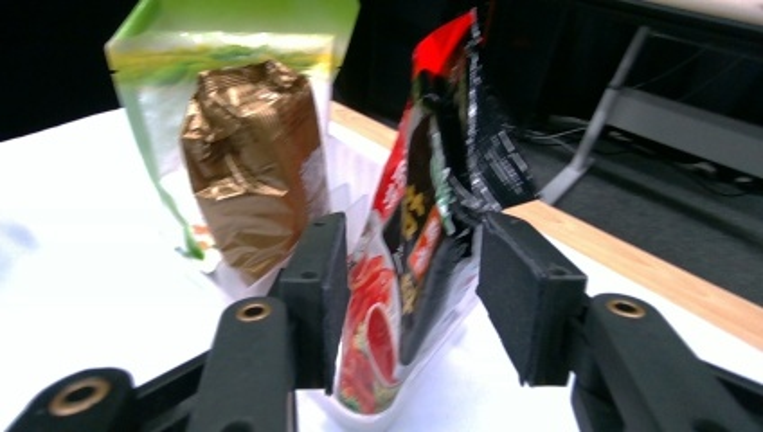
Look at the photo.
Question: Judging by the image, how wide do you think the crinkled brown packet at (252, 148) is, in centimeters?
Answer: 7.7 centimeters

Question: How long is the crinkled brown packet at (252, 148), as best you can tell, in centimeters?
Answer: 11.6 centimeters

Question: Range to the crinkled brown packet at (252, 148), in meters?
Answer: 0.198 meters

